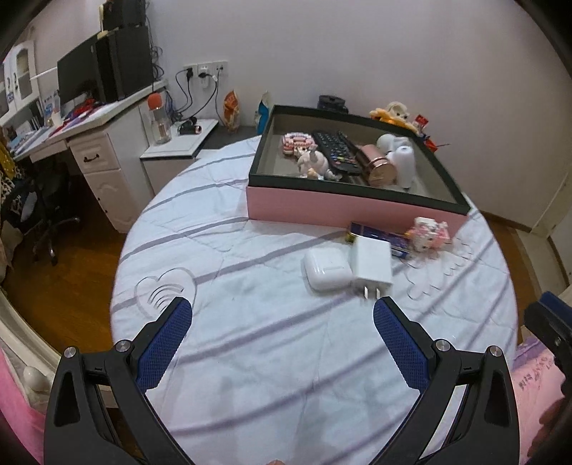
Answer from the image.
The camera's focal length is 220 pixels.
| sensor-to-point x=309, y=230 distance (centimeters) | 23.6 |
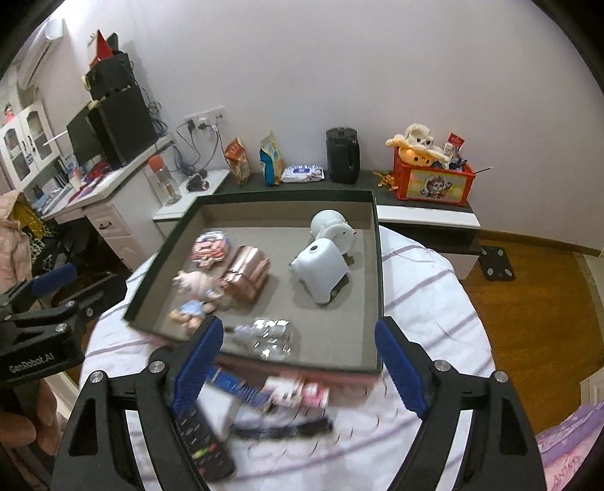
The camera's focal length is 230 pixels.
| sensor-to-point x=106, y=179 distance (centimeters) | 75.9 |
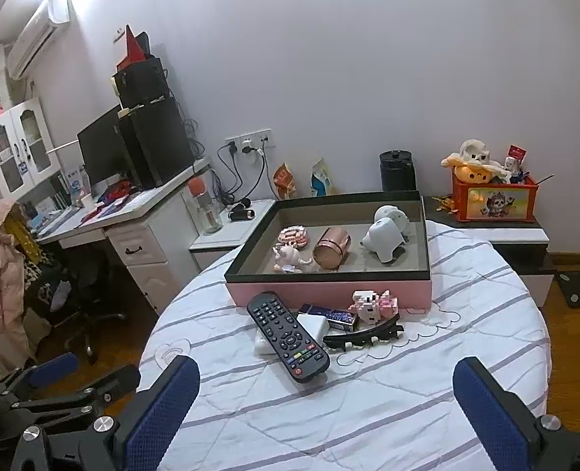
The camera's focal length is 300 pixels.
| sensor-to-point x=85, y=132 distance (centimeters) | 143.7 |
